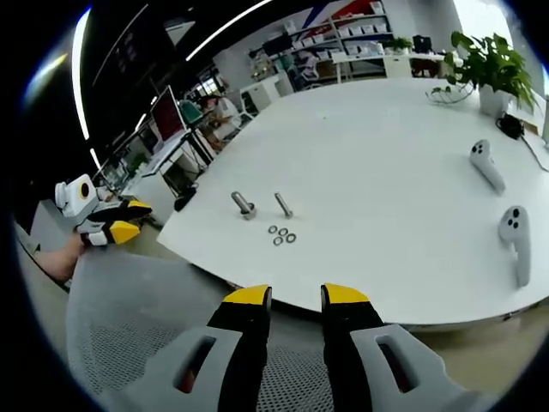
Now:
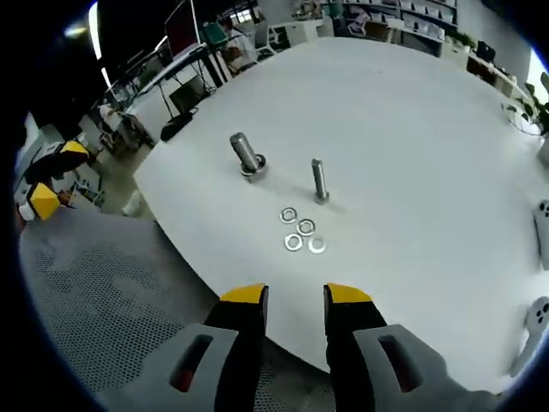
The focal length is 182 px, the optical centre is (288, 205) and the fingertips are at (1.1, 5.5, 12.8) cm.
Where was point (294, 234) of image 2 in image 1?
[277, 238]
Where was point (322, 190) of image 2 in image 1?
[286, 210]
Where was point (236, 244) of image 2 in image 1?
[246, 254]
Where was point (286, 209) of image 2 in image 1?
[270, 227]
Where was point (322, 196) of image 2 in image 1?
[288, 213]
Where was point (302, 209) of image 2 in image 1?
[280, 224]
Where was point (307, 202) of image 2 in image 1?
[282, 220]
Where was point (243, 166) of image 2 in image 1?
[241, 211]
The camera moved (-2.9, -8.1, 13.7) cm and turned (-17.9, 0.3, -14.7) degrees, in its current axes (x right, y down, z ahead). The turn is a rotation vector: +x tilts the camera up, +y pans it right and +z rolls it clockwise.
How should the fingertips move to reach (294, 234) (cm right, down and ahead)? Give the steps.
Match in image 1: (277, 238)
Lens distortion: small
With the camera's turn undone = (277, 238) rotated by (17.9, -0.3, 14.7) degrees = (275, 177)
Shift in y = 177 - 234 = -57 px
Pixels from centre = 177 - 205 = -28 px
Depth = (focal length * move down - pixels from centre * move ahead) / shift = (182 * (-8.1) - (-28) * 13.7) / (-57) = (-1474.2 - (-383.6)) / (-57) = -1090.6 / (-57) = 19.1 cm
Right of the camera = (x - centre x) * depth / focal length = (294 - 288) * 19.1 / 182 = 0.6 cm
Down from the camera = (y - centre y) * depth / focal length = (234 - 205) * 19.1 / 182 = 3.0 cm
Offset = (right, down, depth) - fingertips = (0.6, 3.0, 19.1) - (1.1, 5.5, 12.8) = (-0.5, -2.5, 6.3) cm
If I closed now, would that point be between the fingertips? no
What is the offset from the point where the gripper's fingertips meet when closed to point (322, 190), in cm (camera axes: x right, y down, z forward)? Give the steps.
Match in image 1: (286, 210)
Lens distortion: small
With the camera's turn undone = (286, 210) rotated by (17.9, -0.3, 14.7) degrees = (291, 151)
Shift in y = 151 - 190 = -39 px
Pixels from centre = 151 - 205 = -54 px
Depth = (focal length * move down - pixels from centre * move ahead) / shift = (182 * (-8.1) - (-54) * 13.7) / (-39) = (-1474.2 - (-739.8)) / (-39) = -734.4 / (-39) = 18.8 cm
Right of the camera = (x - centre x) * depth / focal length = (322 - 288) * 18.8 / 182 = 3.5 cm
Down from the camera = (y - centre y) * depth / focal length = (190 - 205) * 18.8 / 182 = -1.5 cm
Offset = (right, down, depth) - fingertips = (3.5, -1.5, 18.8) - (1.1, 5.5, 12.8) = (2.4, -7.0, 6.0) cm
If I closed now, would that point be between the fingertips? no
